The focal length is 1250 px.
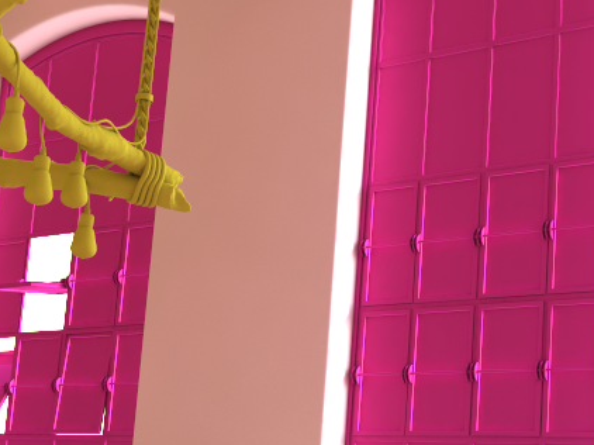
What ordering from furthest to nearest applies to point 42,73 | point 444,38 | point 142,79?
point 42,73
point 444,38
point 142,79

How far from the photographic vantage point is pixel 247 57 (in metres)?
6.28

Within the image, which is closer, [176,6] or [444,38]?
[444,38]

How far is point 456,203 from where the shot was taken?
5651 millimetres

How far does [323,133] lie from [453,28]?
760mm

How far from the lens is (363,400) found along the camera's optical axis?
18.5 feet

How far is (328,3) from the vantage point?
6.08 m

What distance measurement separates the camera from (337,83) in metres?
5.92

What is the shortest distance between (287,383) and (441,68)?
63.6 inches

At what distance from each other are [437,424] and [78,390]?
2141mm

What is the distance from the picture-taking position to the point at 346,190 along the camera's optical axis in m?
5.81

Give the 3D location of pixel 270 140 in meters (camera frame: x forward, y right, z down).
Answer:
(6.05, -0.13, -0.39)

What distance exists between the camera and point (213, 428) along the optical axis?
5.77 metres

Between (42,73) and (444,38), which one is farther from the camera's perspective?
(42,73)

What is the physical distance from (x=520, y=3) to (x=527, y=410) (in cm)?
183

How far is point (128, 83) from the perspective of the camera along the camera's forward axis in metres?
7.01

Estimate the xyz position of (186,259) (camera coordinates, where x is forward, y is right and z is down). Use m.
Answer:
(6.15, -0.55, 0.18)

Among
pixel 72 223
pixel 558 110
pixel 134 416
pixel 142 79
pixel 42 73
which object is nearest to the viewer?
pixel 142 79

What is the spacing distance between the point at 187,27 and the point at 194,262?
1286mm

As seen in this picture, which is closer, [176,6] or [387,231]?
[387,231]

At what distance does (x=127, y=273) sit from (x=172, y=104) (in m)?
0.93

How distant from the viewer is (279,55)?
20.2 ft

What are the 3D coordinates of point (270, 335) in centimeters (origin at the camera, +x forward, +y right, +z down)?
(574, -12, 52)
